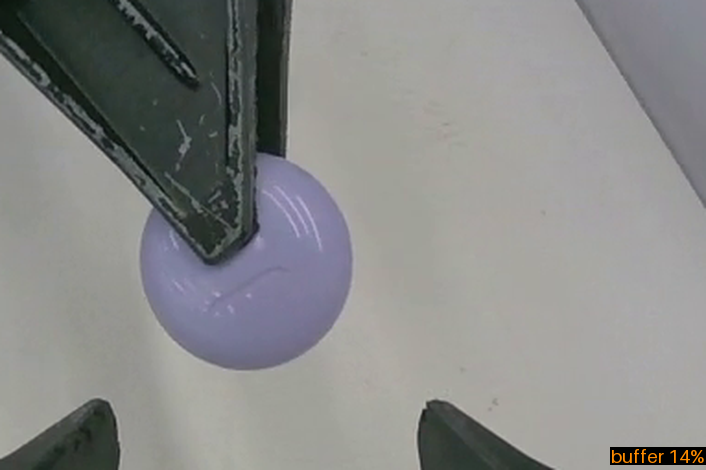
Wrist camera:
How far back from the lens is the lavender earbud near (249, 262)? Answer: About 15.6cm.
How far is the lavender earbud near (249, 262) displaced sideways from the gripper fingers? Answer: 0.5cm left.
